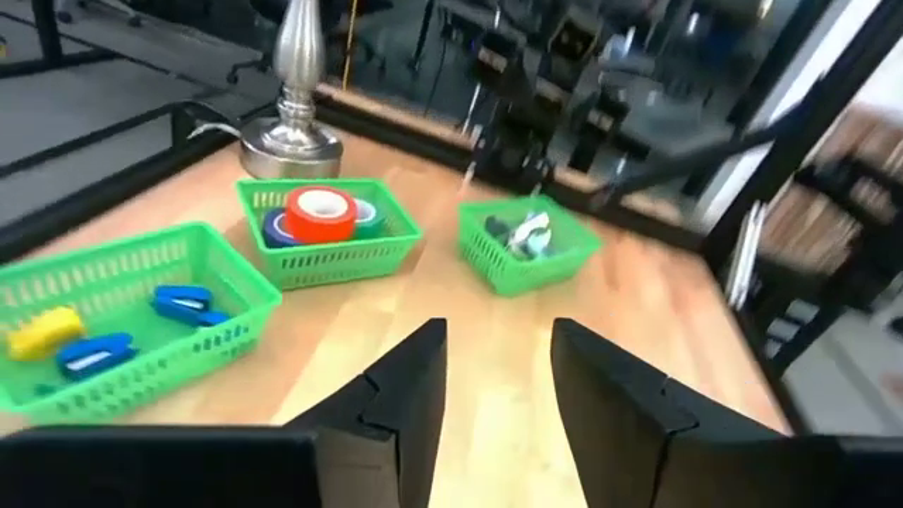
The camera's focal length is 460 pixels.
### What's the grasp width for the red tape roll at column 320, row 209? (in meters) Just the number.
0.060

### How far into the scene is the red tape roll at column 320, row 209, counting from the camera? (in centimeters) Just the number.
40.5

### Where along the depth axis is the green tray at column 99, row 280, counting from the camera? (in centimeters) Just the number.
32.6

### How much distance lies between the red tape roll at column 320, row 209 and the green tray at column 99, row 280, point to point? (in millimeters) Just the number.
170

